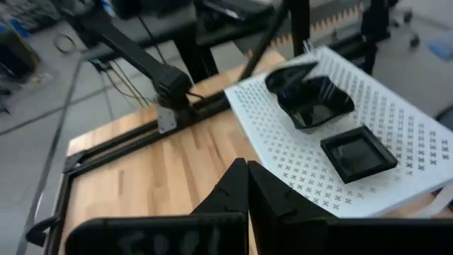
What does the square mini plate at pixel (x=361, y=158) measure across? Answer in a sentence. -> The real-world width of the square mini plate at pixel (x=361, y=158) is close to 6.6 cm.
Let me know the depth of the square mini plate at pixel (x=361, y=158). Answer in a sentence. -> From the lens, the square mini plate at pixel (x=361, y=158) is about 28.3 cm away.
